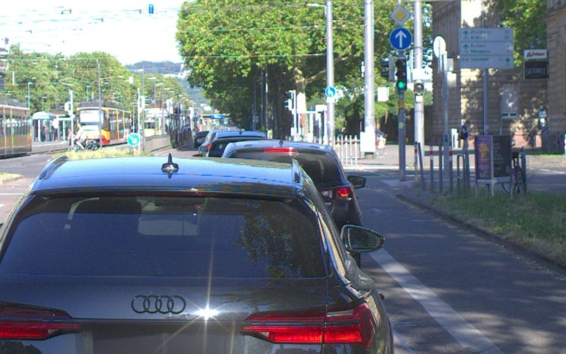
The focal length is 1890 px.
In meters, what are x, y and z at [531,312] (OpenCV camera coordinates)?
(2.20, 1.20, 16.85)

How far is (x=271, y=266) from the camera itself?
275 inches

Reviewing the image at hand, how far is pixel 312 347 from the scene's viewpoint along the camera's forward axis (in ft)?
22.7

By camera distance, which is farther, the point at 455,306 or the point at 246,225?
the point at 455,306

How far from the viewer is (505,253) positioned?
80.0ft

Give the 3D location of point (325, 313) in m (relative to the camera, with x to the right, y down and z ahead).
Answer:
(0.16, 0.49, 6.91)

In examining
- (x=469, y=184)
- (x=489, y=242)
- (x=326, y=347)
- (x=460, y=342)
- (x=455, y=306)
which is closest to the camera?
(x=326, y=347)

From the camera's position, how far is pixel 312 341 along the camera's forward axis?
6916mm

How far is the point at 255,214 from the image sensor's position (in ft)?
23.7

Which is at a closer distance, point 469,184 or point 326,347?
point 326,347

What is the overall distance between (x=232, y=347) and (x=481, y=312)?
1010cm

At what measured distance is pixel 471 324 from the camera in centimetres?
1581

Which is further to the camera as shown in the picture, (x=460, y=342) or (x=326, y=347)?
(x=460, y=342)

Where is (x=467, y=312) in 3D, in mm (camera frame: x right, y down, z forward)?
(1630, 1186, 16793)

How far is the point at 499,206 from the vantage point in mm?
32430

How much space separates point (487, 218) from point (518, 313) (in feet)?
43.8

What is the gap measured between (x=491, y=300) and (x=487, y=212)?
1360cm

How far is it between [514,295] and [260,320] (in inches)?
478

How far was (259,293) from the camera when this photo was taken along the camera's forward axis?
22.6 ft

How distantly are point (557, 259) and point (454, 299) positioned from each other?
4.82 m

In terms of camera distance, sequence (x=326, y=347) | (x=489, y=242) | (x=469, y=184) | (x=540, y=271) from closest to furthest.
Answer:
(x=326, y=347) → (x=540, y=271) → (x=489, y=242) → (x=469, y=184)

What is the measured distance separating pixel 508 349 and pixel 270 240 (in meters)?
7.19

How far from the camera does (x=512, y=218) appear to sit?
29.2 m
